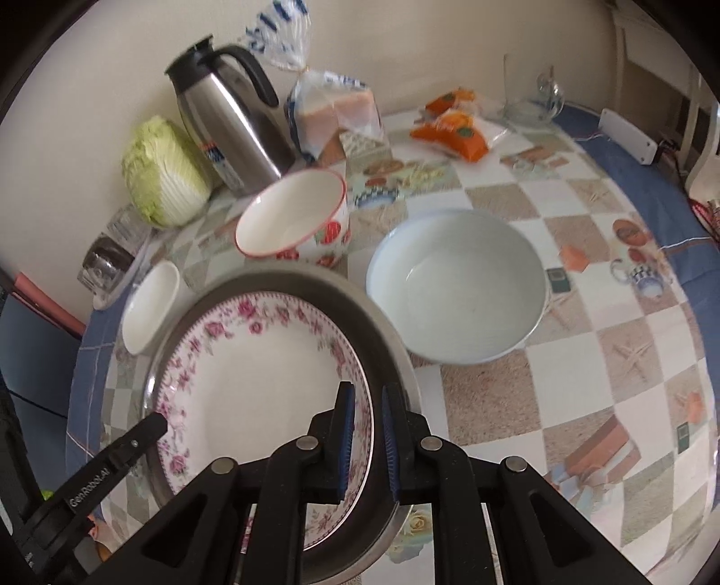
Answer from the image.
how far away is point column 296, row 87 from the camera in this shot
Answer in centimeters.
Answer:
About 26.4 centimeters
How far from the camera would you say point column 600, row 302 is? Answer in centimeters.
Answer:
About 17.3 centimeters
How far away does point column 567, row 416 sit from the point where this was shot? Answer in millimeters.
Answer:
About 148 millimeters
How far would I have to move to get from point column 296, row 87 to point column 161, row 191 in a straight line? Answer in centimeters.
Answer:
About 27.2 centimeters
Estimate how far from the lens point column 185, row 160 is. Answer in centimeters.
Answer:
About 33.4 centimeters
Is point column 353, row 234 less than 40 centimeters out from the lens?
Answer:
Yes
